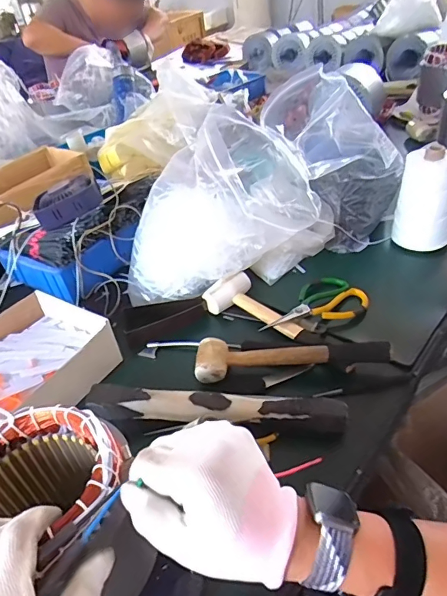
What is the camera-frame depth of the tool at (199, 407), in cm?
56.1
